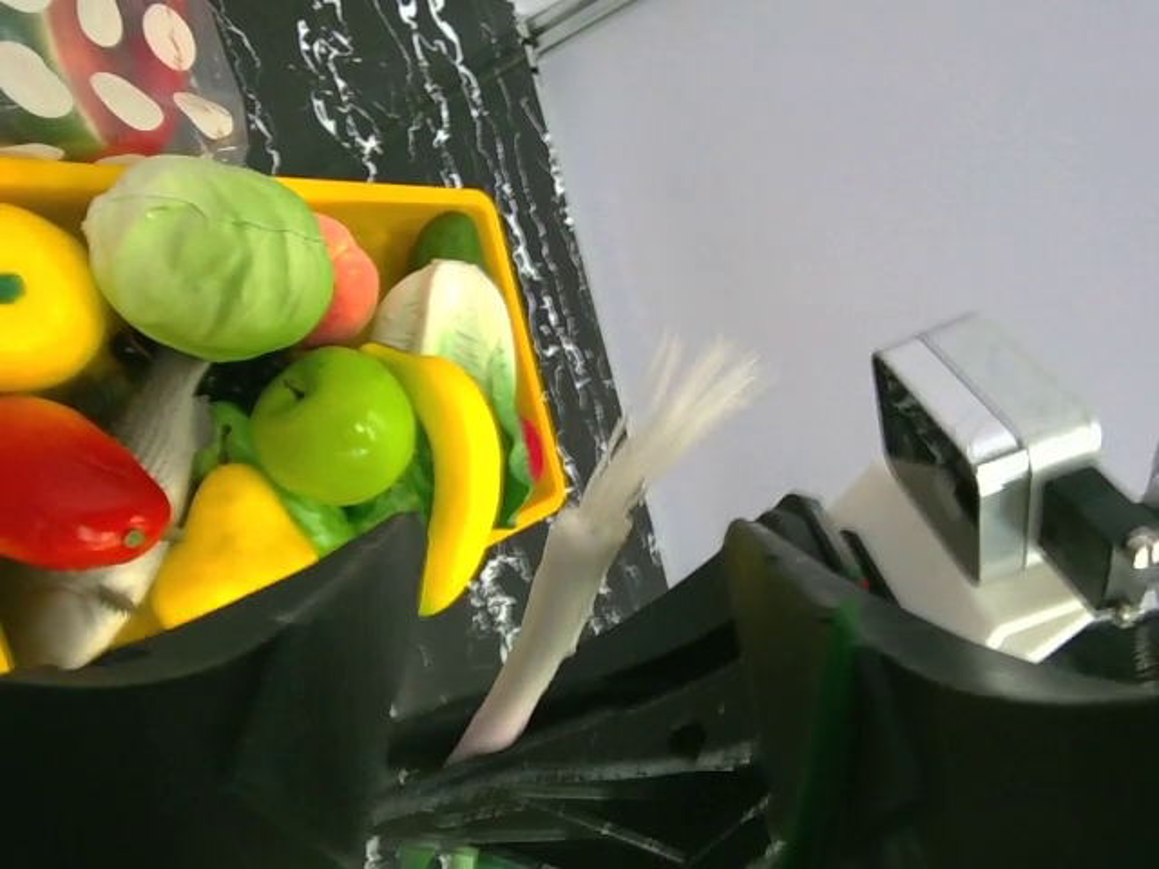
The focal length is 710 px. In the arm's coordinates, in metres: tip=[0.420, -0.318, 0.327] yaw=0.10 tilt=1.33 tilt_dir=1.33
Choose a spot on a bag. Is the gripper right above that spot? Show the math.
Bag: at (105, 80)
Spot straight below the gripper: (74, 584)
Offset right in the picture ~ -0.040 m, after correcting for the viewing angle (in raw pixels, the point is right of the landing spot)
Offset up in the picture ~ 0.217 m
Picture right, in the arm's axes = (cos(yaw), sin(yaw)) = (cos(0.10), sin(0.10)) = (0.995, 0.100)
Picture up, in the arm's axes = (-sin(yaw), cos(yaw)) = (-0.100, 0.995)
Move = offset right * picture right + offset up * picture up = -0.040 * (0.995, 0.100) + 0.217 * (-0.100, 0.995) = (-0.061, 0.212) m
Target = tip + move = (0.420, -0.318) + (-0.061, 0.212) = (0.359, -0.106) m
Length of the move = sqrt((-0.061)**2 + 0.212**2) = 0.221 m
Lined up (within 0.02 m)? 0.221 >= 0.02, so no
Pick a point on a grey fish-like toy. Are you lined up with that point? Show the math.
Grey fish-like toy: at (62, 614)
Spot straight below the gripper: (74, 584)
Offset right in the picture ~ -0.001 m
Offset up in the picture ~ -0.013 m
Picture right, in the arm's axes = (cos(yaw), sin(yaw)) = (cos(0.10), sin(0.10)) = (0.995, 0.100)
Picture up, in the arm's axes = (-sin(yaw), cos(yaw)) = (-0.100, 0.995)
Move = offset right * picture right + offset up * picture up = -0.001 * (0.995, 0.100) + (-0.013) * (-0.100, 0.995) = (0.000, -0.013) m
Target = tip + move = (0.420, -0.318) + (0.000, -0.013) = (0.420, -0.331) m
Length of the move = sqrt(0.000**2 + (-0.013)**2) = 0.013 m
Lined up (within 0.02 m)? 0.013 < 0.02, so yes
